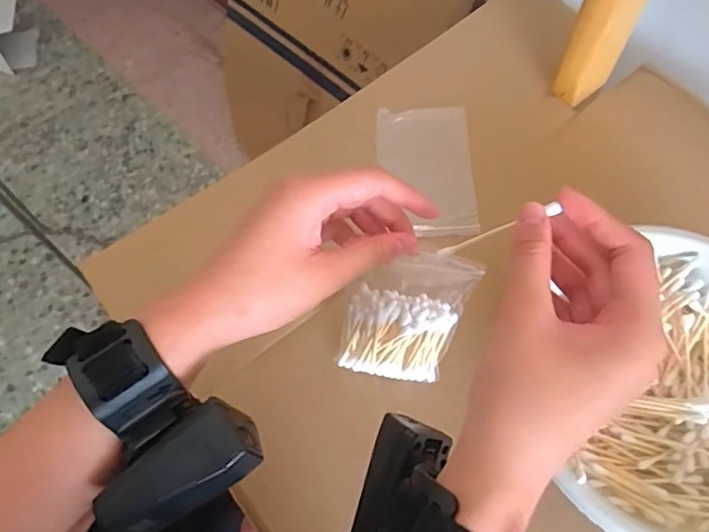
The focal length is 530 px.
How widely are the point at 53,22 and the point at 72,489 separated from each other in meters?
1.37

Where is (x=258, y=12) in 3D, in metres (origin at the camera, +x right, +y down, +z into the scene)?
(-0.148, -0.391, 0.810)

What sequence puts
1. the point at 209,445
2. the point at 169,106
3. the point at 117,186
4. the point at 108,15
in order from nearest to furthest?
the point at 209,445 < the point at 117,186 < the point at 169,106 < the point at 108,15

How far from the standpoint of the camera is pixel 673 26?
59.9cm

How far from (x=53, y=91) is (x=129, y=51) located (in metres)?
0.18

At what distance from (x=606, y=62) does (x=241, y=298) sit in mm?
393

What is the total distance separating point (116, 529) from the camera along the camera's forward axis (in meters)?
0.23

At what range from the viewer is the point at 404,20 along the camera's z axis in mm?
649

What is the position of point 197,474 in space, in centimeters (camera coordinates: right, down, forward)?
(-6.6, 8.8, 22.1)

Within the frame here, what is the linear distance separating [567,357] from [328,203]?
125 millimetres

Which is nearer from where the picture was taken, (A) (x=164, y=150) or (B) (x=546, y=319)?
(B) (x=546, y=319)

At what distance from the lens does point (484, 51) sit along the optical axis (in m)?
0.53

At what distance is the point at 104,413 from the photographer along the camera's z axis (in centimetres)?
23.0

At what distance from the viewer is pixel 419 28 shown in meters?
0.64

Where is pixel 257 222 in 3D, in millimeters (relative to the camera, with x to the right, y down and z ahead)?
(-46, -21, 250)

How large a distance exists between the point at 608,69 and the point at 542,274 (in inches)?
13.30

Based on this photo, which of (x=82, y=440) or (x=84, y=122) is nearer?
(x=82, y=440)

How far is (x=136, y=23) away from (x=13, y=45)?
268mm

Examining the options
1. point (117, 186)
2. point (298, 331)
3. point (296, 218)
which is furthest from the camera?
point (117, 186)

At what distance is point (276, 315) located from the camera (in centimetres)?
25.2

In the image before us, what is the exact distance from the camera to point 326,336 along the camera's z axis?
0.38m

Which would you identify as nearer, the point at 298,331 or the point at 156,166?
the point at 298,331

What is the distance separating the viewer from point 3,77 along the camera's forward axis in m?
1.12
